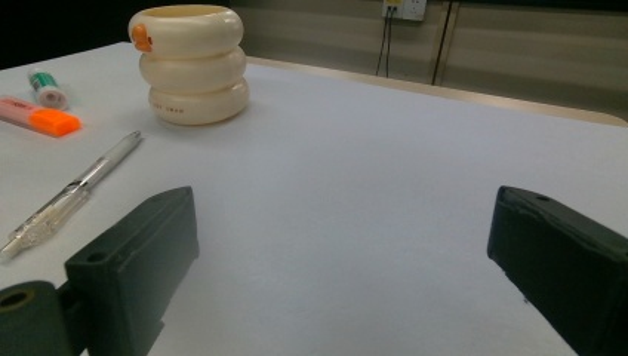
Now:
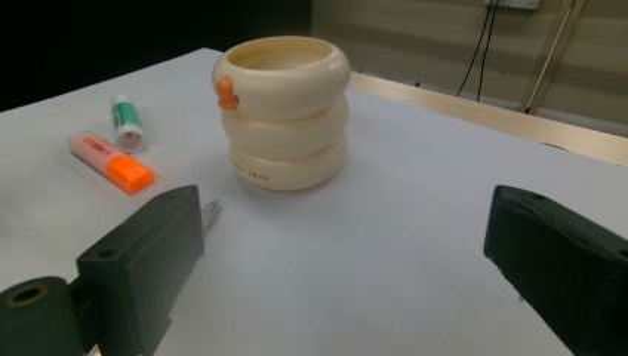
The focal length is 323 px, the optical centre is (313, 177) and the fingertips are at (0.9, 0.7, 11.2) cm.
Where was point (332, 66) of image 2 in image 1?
[227, 20]
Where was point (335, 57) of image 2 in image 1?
[229, 14]
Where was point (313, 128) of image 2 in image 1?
[216, 67]
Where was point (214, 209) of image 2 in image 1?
[136, 137]
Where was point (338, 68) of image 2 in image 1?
[232, 23]
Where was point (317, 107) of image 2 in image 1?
[218, 49]
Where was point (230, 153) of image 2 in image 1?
[149, 98]
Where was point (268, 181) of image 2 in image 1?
[183, 114]
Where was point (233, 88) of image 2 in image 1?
[146, 31]
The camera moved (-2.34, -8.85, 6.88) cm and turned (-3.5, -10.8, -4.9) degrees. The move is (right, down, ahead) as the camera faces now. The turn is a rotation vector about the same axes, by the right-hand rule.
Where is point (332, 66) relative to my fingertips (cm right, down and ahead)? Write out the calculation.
Match in image 1: (227, 20)
Lens distortion: small
With the camera's turn undone = (227, 20) rotated by (3.5, 10.8, 4.9) degrees = (302, -5)
Shift in y = -5 - 66 = -71 px
Pixels from centre = -5 - 177 = -182 px
Depth = (focal length * move down - pixels from centre * move ahead) / shift = (323 * (-8.85) - (-182) * 6.88) / (-71) = (-2858.55 - (-1252.16)) / (-71) = -1606.39 / (-71) = 22.6 cm
Right of the camera = (x - centre x) * depth / focal length = (332 - 313) * 22.6 / 323 = 1.3 cm
Down from the camera = (y - centre y) * depth / focal length = (66 - 177) * 22.6 / 323 = -7.8 cm
From the fingertips = (right, down, depth) - fingertips = (1.3, -7.8, 22.6) - (0.9, 0.7, 11.2) = (0.4, -8.5, 11.4) cm
Is that point where the fingertips would close? no
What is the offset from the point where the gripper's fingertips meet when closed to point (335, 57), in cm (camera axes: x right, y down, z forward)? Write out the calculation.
Match in image 1: (229, 14)
Lens distortion: small
With the camera's turn undone = (229, 14) rotated by (3.5, 10.8, 4.9) degrees = (305, -11)
Shift in y = -11 - 57 = -68 px
Pixels from centre = -11 - 177 = -188 px
Depth = (focal length * move down - pixels from centre * move ahead) / shift = (323 * (-8.85) - (-188) * 6.88) / (-68) = (-2858.55 - (-1293.44)) / (-68) = -1565.11 / (-68) = 23.0 cm
Right of the camera = (x - centre x) * depth / focal length = (335 - 313) * 23.0 / 323 = 1.6 cm
Down from the camera = (y - centre y) * depth / focal length = (57 - 177) * 23.0 / 323 = -8.5 cm
From the fingertips = (right, down, depth) - fingertips = (1.6, -8.5, 23.0) - (0.9, 0.7, 11.2) = (0.7, -9.2, 11.8) cm
Is that point where the fingertips would close? no
